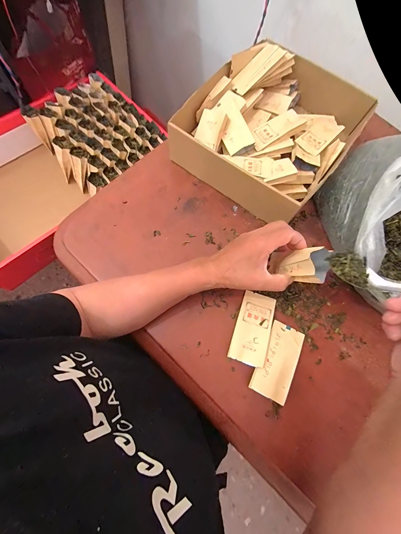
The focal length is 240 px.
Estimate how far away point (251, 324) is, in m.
0.356
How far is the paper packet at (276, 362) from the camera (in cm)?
35.2
